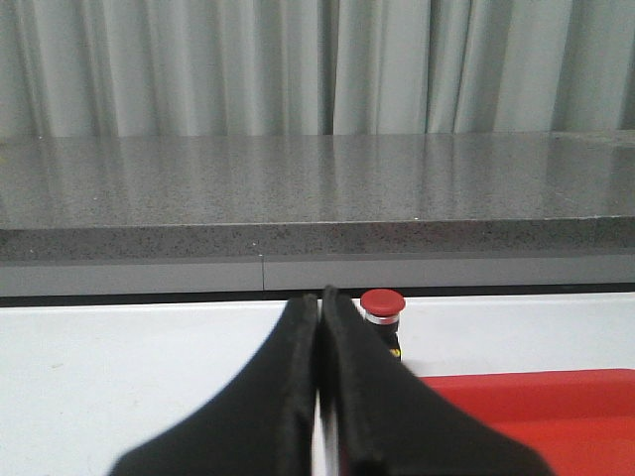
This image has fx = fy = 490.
> please estimate depth for the spot at pixel x=275, y=101
Measure in centimetres. Roughly is fine.
105
> please estimate depth for the red button at pixel x=382, y=310
Measure in centimetres. Roughly is fine.
41
> please estimate depth for the spot at pixel x=45, y=297
Measure in centimetres. Roughly is fine.
58
> please estimate depth for the spot at pixel x=390, y=92
Measure in centimetres. Roughly is fine.
103
> please estimate depth for the spot at pixel x=445, y=112
Measure in centimetres. Roughly is fine.
106
> please estimate depth for the spot at pixel x=537, y=57
Measure in centimetres. Roughly is fine.
102
> What is the distance between the camera and the spot at pixel x=92, y=361 in centimetres? Roughly is fine.
47
> What's the depth to the spot at pixel x=607, y=66 in centimetres? Roughly is fine.
102
